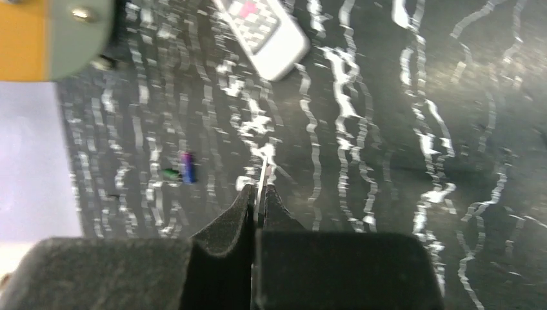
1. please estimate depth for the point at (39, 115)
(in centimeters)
65 cm
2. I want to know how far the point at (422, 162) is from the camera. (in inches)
8 in
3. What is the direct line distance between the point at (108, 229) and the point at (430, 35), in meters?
0.64 m
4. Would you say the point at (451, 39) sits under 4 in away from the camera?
No
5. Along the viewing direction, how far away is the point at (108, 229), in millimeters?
583 mm
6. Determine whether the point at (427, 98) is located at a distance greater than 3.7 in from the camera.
Yes
